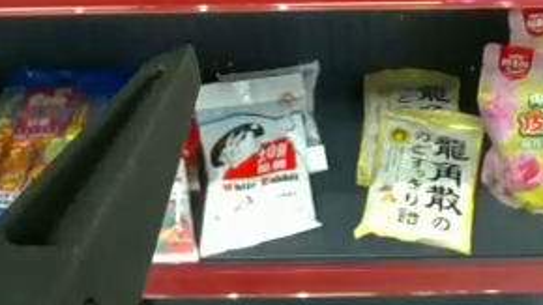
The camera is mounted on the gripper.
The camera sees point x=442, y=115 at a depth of 783 mm.
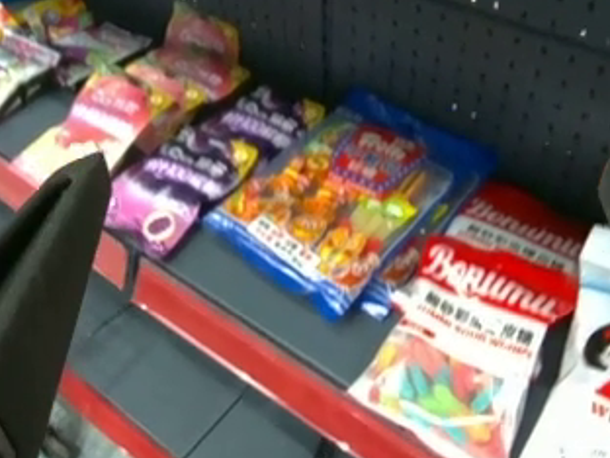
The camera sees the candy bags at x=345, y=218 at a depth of 584 mm.
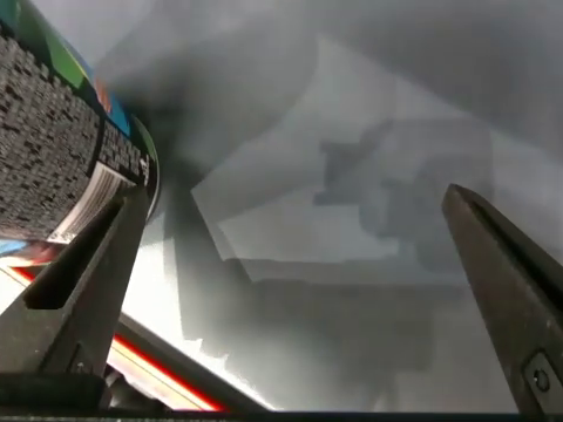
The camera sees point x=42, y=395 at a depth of 61 mm.
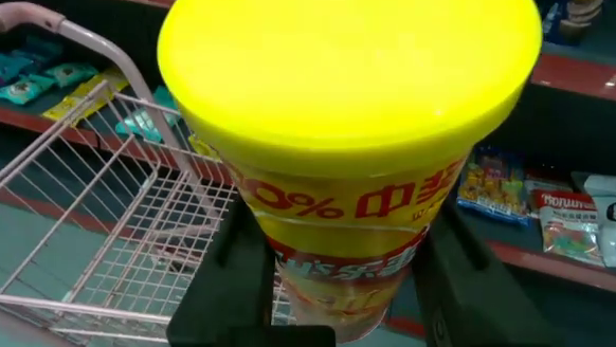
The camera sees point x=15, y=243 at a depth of 1311 mm.
